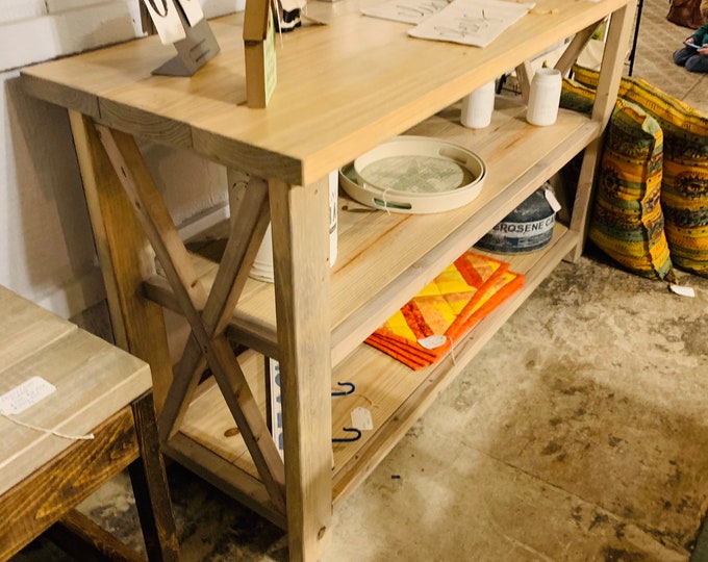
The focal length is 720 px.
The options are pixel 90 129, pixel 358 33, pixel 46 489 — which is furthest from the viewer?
pixel 358 33

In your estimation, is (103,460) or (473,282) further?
(473,282)

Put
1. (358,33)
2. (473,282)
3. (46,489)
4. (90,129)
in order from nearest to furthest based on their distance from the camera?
1. (46,489)
2. (90,129)
3. (358,33)
4. (473,282)

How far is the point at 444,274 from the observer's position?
6.33ft

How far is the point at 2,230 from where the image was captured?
1183mm

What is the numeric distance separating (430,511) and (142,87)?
38.9 inches

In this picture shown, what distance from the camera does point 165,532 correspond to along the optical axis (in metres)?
1.02

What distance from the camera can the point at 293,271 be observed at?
98cm

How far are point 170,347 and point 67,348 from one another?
2.39ft

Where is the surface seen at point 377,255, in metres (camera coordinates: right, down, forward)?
(0.04, -0.05, 1.36)

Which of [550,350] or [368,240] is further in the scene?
[550,350]

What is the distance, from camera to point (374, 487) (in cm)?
154

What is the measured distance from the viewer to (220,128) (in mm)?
931

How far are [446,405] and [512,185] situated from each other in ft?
1.81

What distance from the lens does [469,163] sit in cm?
169

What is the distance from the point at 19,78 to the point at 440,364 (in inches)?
40.9

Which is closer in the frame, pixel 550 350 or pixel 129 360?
pixel 129 360

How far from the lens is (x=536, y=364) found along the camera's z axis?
1901 mm

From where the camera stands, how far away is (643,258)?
222cm

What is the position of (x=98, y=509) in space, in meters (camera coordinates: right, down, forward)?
(-0.52, 0.47, 1.47)

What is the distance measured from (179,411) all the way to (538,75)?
128cm

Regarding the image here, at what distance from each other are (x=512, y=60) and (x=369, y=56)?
264mm

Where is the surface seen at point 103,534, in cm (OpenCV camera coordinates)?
(-42, 42, 120)
